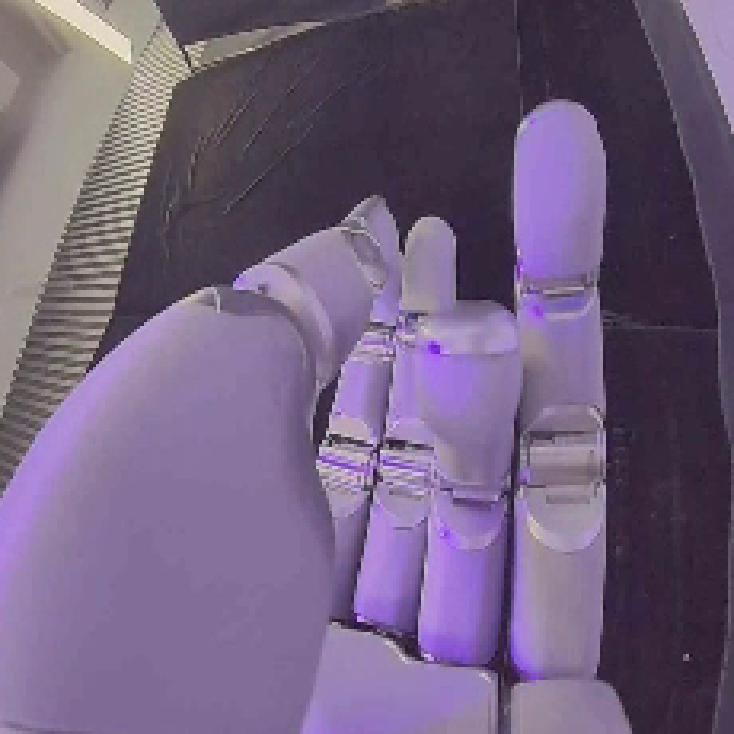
Taking depth into account, what's the distance between point (7,263) and point (240,256)? Report lengths in centimeters.
Answer:
117.2 centimetres.
Is point (7,263) less than 320 centimetres out from the lens?
Answer:
Yes.
Would you say point (87,298) or point (116,17) is farther from the camera?
Answer:
Point (116,17).
Let me know the depth of point (240,256). Report lengths in centimeters.
Answer:
95.4 centimetres.
Between point (148,266) and point (531,65), what's the distance? Report lengths in centimeters.
Answer:
105.4 centimetres.
